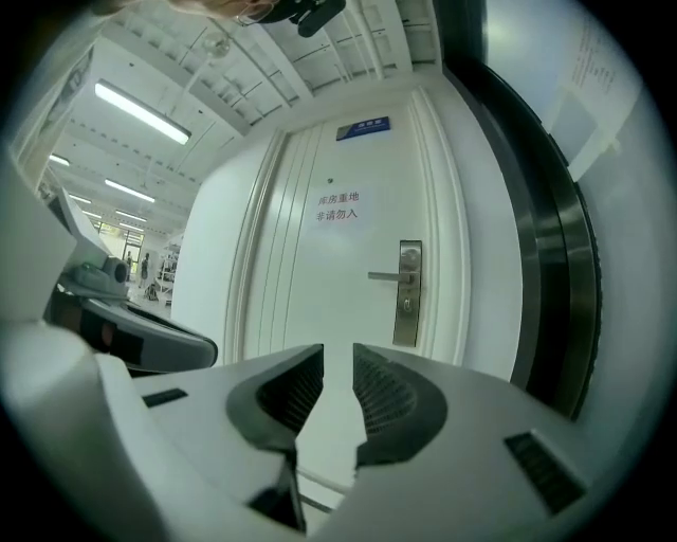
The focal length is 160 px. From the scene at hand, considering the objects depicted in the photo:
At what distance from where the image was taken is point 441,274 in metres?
0.41

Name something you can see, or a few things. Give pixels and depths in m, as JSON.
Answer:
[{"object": "lock plate", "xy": [409, 278], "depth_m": 0.428}]

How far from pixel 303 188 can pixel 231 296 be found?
68.7 centimetres

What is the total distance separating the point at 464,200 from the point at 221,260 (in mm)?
1255

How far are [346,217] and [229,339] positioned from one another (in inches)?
34.15

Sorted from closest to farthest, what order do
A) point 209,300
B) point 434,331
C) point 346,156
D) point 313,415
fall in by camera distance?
point 434,331
point 313,415
point 346,156
point 209,300

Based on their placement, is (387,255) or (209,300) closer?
(387,255)

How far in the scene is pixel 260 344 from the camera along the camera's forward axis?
2.231ft

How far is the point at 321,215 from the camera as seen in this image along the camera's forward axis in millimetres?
675

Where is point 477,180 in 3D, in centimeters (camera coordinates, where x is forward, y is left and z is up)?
(40.6, -47.8, 30.7)

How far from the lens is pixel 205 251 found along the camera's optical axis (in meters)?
1.02

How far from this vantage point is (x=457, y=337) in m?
0.35

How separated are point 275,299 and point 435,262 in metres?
0.65

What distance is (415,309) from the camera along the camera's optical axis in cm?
44.9

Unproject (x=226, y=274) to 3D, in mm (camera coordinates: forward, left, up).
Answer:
(823, 657, -32)

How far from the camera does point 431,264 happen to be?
0.44 meters

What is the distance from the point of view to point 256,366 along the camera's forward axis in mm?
61

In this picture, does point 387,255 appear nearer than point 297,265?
Yes
